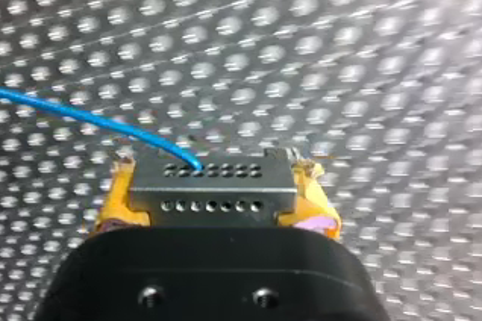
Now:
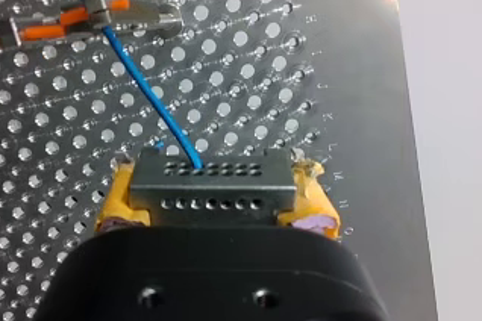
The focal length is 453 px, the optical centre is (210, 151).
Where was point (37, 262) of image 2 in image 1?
hidden
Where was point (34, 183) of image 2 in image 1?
[174, 113]
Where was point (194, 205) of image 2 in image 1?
moved
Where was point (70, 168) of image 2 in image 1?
[218, 95]
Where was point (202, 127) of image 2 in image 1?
[392, 42]
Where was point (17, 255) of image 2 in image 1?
hidden
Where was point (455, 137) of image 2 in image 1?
out of view
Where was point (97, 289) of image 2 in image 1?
on the gripper
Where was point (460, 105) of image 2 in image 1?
out of view
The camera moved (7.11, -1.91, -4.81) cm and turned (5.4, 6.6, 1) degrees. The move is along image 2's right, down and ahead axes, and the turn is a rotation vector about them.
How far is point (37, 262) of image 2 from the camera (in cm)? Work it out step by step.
In image 1: hidden, so can't triangulate
Depth by eye ≈ 34.2 cm
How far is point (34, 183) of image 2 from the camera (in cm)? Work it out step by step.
In image 1: (174, 113)
Lens distortion: small
Without the rotation = (174, 113) rotated by (-5.4, -6.6, -1) degrees = (121, 157)
Disparity in x = 121 − 34 = 87 px
Pixels from centre = 121 − 210 = -89 px
Depth = (focal length × move right − pixels from centre × move ahead) ÷ disparity = (453 × 7.11 − (-89) × (-4.81)) ÷ 87 = (3220.83 − 428.09) ÷ 87 = 2792.74 ÷ 87 = 32.1 cm
